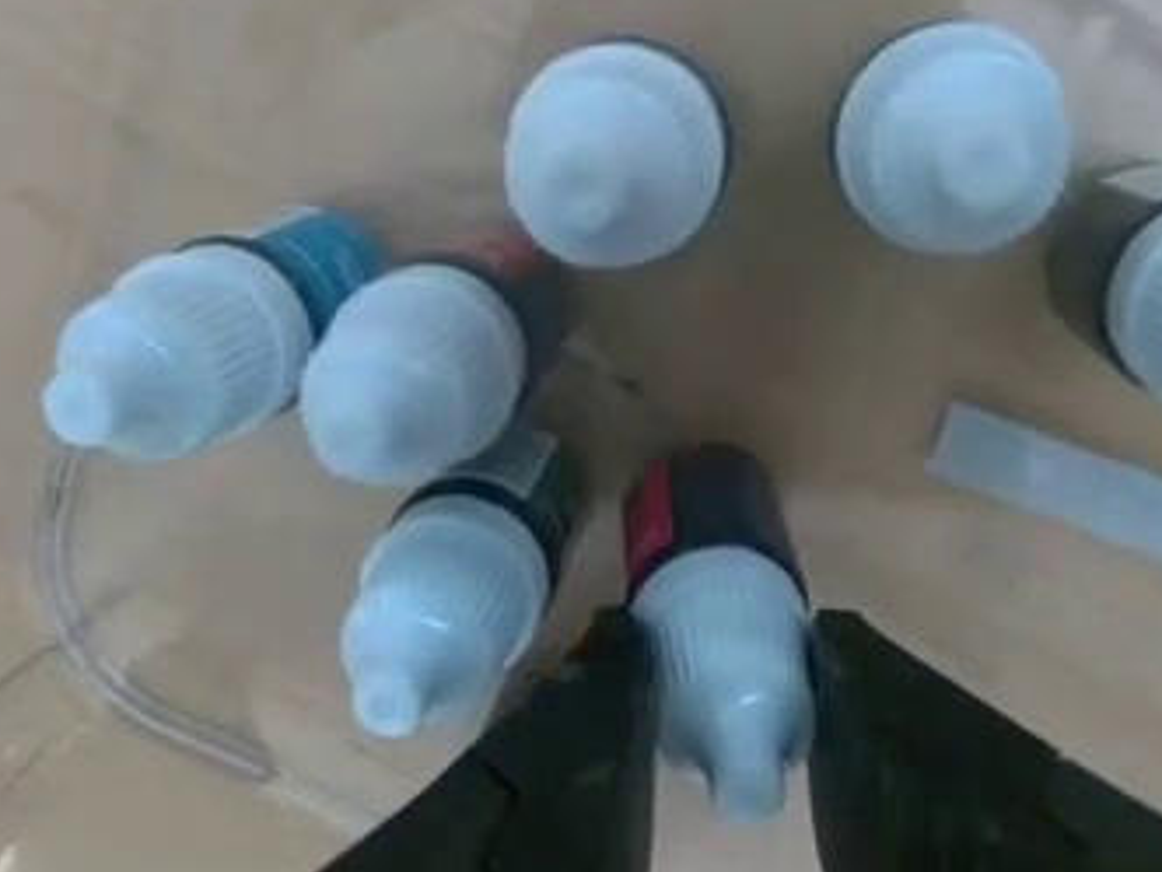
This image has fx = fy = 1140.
(1) Ranking the objects by how close they appear to the image's bottom edge, closest first, does the bottle located at (180, 351) rank above the cap located at (617, 138)?
Solution: yes
(2) Hauling the cap located at (617, 138) over to the bottle located at (180, 351), which side of the cap located at (617, 138) is the trailing side, right or left?
Solution: right
(3) Does hugging the left side of the frame give less or more clearance from the bottle located at (180, 351) than hugging the right side?
Solution: less
